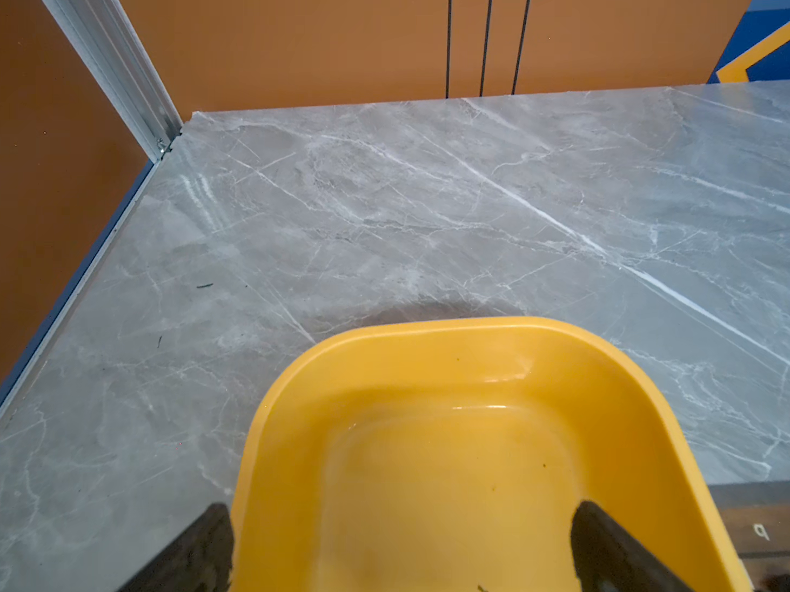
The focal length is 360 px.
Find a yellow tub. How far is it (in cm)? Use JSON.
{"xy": [459, 357], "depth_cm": 18.0}
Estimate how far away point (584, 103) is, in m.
0.370
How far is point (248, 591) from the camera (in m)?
0.131
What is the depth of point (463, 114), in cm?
37.6
